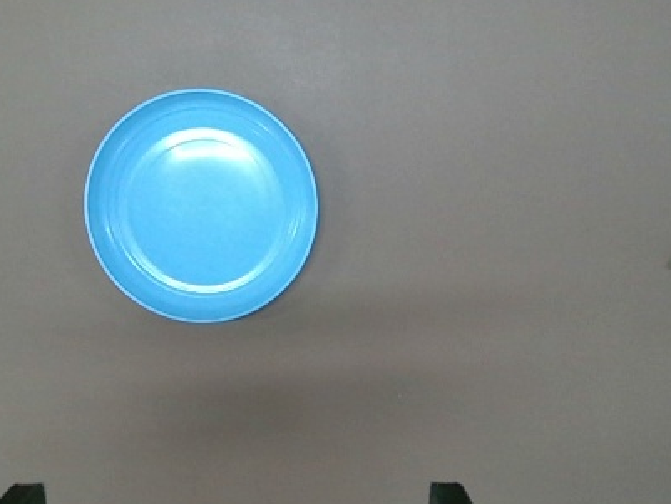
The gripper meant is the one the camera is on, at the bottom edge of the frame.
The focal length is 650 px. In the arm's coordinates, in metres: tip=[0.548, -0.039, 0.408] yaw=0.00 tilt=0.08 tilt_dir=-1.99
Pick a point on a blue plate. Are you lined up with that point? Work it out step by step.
Blue plate: at (199, 203)
Spot straight below the gripper: (284, 250)
Offset right in the image ≈ -0.072 m
Offset up in the image ≈ 0.041 m
Image right, in the arm's axes = (cos(yaw), sin(yaw)) = (cos(0.00), sin(0.00)) = (1.000, 0.000)
Image up, in the arm's axes = (-sin(yaw), cos(yaw)) = (0.000, 1.000)
Move = offset right · image right + offset up · image up = -0.072 · (1.000, 0.000) + 0.041 · (0.000, 1.000) = (-0.072, 0.041) m
Target = tip + move = (0.548, -0.039) + (-0.072, 0.041) = (0.476, 0.002) m
Distance to move = √((-0.072)² + 0.041²) = 0.083 m
Lined up (within 0.02 m)? 0.083 ≥ 0.02, so no
